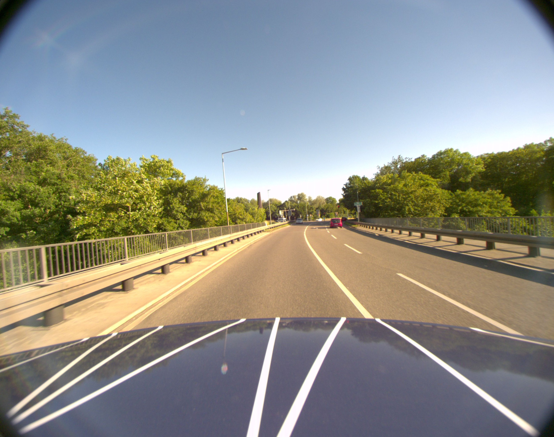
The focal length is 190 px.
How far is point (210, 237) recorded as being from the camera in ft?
49.2

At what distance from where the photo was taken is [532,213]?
34.6 metres

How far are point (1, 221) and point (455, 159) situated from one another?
80194mm

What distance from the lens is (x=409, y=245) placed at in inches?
394

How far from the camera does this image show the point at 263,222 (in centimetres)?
3342

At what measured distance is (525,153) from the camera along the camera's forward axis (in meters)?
42.5

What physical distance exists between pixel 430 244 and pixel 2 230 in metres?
36.7

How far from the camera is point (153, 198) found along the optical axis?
17236 mm

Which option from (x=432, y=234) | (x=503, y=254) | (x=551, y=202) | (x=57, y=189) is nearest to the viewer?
(x=503, y=254)

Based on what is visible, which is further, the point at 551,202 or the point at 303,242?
the point at 551,202

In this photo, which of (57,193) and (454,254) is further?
(57,193)

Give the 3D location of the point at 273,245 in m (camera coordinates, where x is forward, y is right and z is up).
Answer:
(12.16, -0.26, -1.55)

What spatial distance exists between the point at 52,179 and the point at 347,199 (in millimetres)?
52796

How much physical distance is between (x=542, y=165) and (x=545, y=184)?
6549 millimetres

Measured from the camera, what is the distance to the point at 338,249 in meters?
9.45

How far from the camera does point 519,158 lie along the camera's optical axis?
43.9 metres

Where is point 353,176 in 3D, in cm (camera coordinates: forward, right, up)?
(5715, 2211, 1289)

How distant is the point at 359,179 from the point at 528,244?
43.4 metres

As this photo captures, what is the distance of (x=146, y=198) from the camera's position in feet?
56.2

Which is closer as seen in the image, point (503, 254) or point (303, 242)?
point (503, 254)

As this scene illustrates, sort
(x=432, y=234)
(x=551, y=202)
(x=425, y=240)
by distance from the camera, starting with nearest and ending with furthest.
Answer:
(x=432, y=234) → (x=425, y=240) → (x=551, y=202)

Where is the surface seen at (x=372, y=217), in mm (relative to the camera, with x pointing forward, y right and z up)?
(31385, 15137, 565)

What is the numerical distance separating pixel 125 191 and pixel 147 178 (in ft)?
12.2
